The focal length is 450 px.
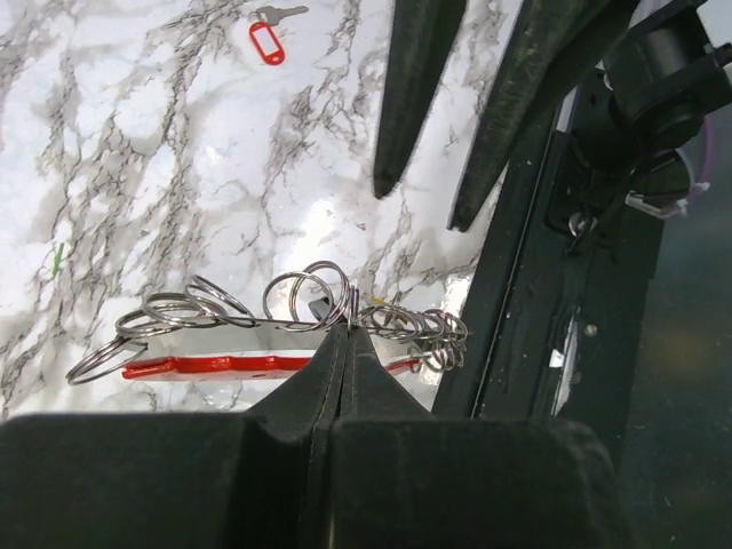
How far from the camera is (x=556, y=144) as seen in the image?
0.449m

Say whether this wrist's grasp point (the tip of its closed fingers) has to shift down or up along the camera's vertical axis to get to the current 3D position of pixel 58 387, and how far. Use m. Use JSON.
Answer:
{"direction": "down", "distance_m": 0.061}

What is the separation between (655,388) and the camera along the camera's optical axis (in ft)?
1.269

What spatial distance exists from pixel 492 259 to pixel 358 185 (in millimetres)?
139

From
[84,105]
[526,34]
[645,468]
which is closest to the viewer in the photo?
[526,34]

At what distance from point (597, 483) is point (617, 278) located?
0.438 meters

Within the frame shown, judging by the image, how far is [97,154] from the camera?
0.387m

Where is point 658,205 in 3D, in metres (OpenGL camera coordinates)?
(0.287, 0.074, -0.440)

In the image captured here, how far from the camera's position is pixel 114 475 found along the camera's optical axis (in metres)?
0.031

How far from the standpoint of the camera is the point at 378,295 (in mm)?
382

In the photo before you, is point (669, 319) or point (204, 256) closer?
point (204, 256)

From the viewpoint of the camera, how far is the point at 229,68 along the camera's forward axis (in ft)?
1.404

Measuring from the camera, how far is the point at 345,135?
422 mm

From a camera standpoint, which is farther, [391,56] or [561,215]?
[561,215]

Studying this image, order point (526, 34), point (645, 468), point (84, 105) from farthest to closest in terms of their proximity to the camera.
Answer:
1. point (84, 105)
2. point (645, 468)
3. point (526, 34)

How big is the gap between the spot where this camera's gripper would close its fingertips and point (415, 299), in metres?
0.241

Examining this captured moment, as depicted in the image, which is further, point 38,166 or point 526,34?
point 38,166

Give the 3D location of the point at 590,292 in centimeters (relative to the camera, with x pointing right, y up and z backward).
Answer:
(20.1, -1.1, -40.5)

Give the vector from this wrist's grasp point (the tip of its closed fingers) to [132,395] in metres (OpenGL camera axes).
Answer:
(-0.173, -0.068, -0.187)

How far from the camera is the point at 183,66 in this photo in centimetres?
42.2

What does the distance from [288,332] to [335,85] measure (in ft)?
1.134

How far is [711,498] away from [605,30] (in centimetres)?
41.4

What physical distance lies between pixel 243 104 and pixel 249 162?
0.204 feet

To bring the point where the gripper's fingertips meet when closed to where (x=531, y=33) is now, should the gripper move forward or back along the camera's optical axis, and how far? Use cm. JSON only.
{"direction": "back", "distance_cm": 6.7}

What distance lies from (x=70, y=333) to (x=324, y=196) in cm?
23.1

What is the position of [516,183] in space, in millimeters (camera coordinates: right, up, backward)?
(143, 94, -435)

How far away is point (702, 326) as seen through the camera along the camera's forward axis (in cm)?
40.9
